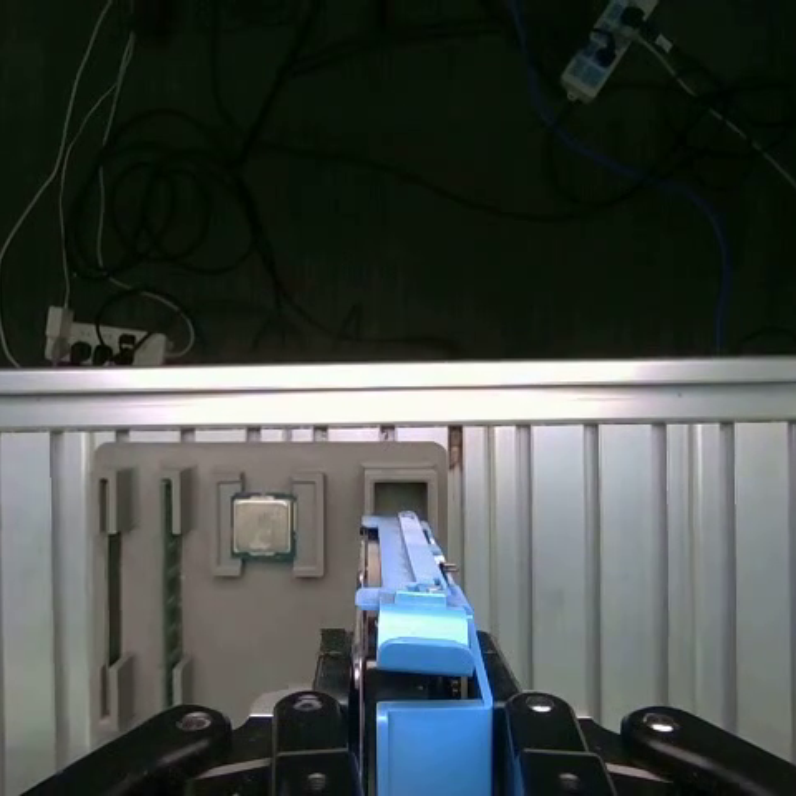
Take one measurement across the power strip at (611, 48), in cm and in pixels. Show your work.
Physical size: about 7.4 cm
Endpoints: (590, 34), (623, 56)
Size in pixels = sqrt((623 - 590)^2 + (56 - 34)^2) = 40 px
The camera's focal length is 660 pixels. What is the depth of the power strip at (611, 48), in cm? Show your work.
Distance from the camera = focal length * physical size / size in pixels = 660 * 7.4 / 40 = 122.1 cm
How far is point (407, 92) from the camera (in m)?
1.217
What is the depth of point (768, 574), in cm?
38.6
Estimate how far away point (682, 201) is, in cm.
121.5
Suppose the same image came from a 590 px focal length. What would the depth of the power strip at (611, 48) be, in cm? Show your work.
Distance from the camera = focal length * physical size / size in pixels = 590 * 7.4 / 40 = 109.2 cm
